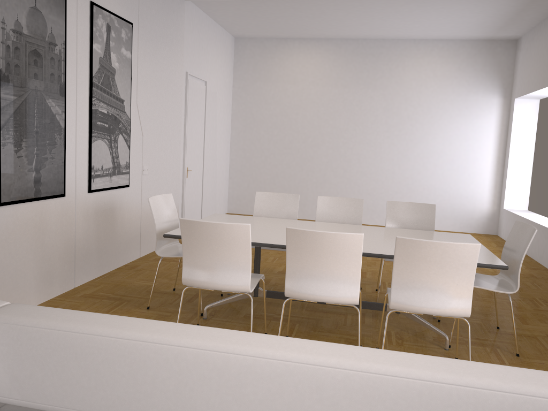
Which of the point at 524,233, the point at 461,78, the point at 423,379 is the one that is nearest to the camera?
the point at 423,379

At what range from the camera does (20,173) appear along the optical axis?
11.9ft

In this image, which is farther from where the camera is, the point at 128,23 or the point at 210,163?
the point at 210,163

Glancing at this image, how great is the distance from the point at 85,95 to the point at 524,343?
4288 millimetres

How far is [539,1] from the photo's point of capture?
6.30 metres

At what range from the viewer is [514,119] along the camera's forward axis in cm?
829

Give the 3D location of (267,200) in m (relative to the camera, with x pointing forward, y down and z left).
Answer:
(5.03, 0.05, 0.07)

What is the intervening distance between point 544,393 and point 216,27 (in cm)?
807

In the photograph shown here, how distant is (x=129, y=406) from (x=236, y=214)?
326 inches

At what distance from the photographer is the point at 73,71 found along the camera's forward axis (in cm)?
420

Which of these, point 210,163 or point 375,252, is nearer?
point 375,252

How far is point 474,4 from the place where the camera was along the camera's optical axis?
655cm

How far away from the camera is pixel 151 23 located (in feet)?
18.3

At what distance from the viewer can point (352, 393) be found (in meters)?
1.24

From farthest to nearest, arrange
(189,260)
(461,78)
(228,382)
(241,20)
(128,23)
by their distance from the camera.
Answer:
(461,78), (241,20), (128,23), (189,260), (228,382)

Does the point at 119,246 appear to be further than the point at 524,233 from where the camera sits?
Yes

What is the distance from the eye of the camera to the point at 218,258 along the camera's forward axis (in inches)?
122

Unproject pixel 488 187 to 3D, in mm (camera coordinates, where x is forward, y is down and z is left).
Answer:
(8696, -146, -3938)

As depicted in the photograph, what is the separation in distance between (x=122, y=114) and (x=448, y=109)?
6103 millimetres

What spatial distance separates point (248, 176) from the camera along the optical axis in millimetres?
9581

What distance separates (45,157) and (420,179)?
22.4 feet

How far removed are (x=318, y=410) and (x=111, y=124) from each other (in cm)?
420

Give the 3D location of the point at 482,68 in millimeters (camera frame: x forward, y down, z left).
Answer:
(8529, -2279, -3756)
